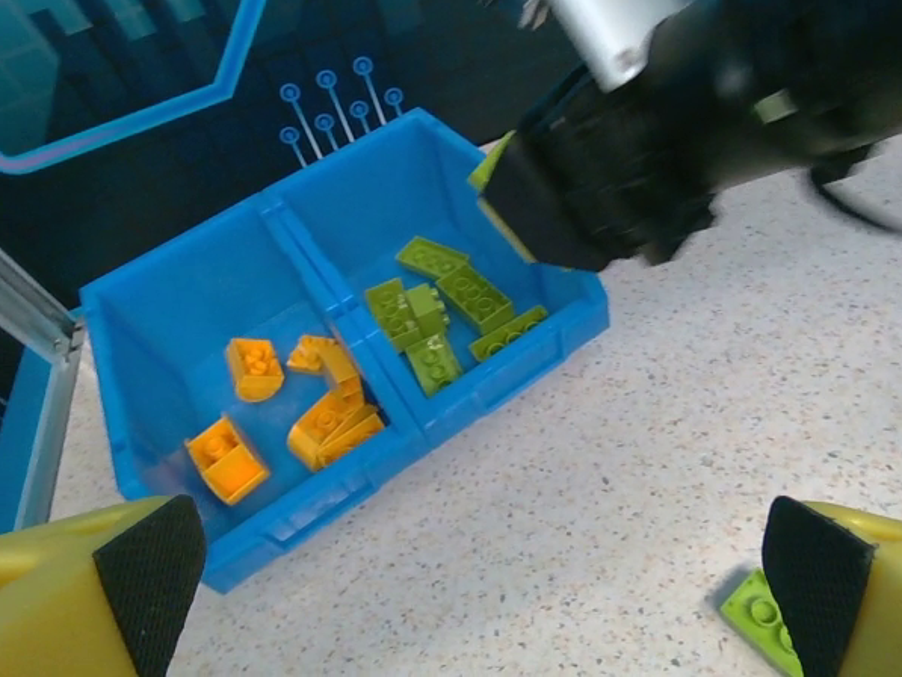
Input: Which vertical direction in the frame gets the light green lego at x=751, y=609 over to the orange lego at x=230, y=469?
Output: up
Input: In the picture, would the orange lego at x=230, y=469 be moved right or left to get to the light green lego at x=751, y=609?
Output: right
